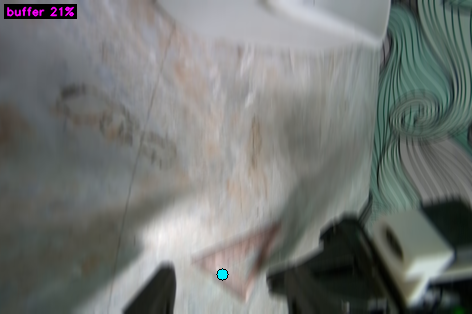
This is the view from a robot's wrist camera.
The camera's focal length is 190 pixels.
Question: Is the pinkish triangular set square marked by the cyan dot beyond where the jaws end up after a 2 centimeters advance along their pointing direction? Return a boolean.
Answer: true

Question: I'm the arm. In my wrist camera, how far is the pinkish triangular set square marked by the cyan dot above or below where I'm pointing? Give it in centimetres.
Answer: down: 5.6

